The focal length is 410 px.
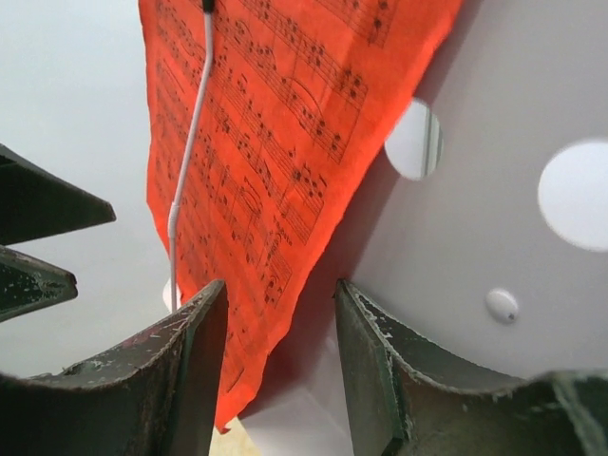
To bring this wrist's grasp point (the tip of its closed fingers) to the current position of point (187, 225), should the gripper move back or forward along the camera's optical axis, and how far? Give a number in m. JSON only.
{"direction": "forward", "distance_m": 0.082}

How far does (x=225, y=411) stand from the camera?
200 mm

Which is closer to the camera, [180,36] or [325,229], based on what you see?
[325,229]

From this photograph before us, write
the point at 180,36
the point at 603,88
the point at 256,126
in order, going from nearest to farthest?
the point at 603,88, the point at 256,126, the point at 180,36

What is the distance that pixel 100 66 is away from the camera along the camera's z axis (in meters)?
0.536

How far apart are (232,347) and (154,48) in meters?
0.173

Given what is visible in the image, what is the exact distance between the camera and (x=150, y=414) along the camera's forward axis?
64 millimetres

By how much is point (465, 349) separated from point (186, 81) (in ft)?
0.579

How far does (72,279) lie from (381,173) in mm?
146

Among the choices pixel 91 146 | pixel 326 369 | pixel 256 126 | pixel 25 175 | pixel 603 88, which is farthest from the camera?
pixel 91 146

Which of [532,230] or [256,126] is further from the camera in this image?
[256,126]

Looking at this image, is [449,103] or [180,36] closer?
[449,103]

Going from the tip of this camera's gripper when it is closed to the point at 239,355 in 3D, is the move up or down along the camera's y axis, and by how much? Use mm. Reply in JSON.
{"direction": "down", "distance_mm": 38}

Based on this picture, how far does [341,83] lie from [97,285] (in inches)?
25.37

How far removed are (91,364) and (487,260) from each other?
0.086 m

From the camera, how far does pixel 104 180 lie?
0.589m

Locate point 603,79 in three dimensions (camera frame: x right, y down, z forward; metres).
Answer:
(0.048, -0.024, 0.067)

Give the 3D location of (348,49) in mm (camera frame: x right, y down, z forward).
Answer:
(12, -47, 110)

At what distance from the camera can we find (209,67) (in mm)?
180

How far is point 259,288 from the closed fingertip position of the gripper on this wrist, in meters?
0.025

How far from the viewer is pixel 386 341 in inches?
3.52

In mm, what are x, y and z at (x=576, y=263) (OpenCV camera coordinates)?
(52, 7, 79)

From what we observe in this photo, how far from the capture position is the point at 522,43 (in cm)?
7.5

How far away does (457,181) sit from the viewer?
0.096 metres

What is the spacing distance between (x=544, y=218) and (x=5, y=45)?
24.51 inches

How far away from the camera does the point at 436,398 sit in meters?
0.052

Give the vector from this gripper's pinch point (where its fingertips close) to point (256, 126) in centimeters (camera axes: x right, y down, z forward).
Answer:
(-1.0, -6.0, 0.9)
